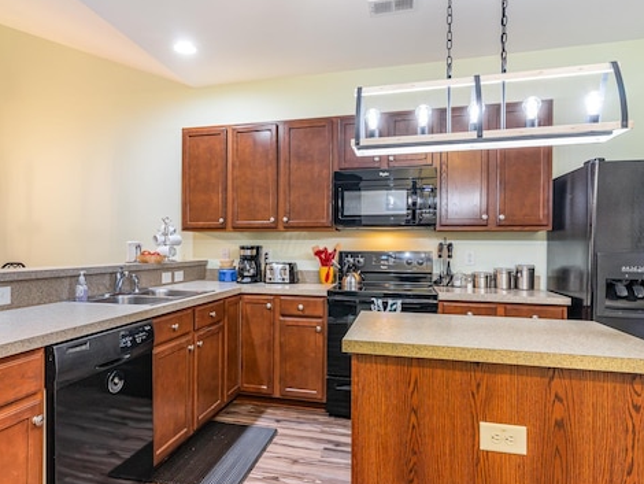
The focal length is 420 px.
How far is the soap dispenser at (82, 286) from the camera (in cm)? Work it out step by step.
Edge pixels: (82, 270), (81, 301)
True size ≈ 18.4 cm
Size in the image = √((82 − 81)² + (301 − 270)²) = 31 px
Depth = focal length × true size ÷ size in the image = 420 × 18.4 ÷ 31 = 249.3 cm
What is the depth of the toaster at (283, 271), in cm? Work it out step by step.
Edge pixels: (265, 272), (298, 273)
True size ≈ 29.9 cm
Size in the image = √((298 − 265)² + (273 − 272)²) = 33 px
Depth = focal length × true size ÷ size in the image = 420 × 29.9 ÷ 33 = 380.5 cm
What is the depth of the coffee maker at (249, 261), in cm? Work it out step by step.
Edge pixels: (249, 245), (249, 283)
True size ≈ 35.2 cm
Size in the image = 283 − 245 = 38 px
Depth = focal length × true size ÷ size in the image = 420 × 35.2 ÷ 38 = 389.1 cm
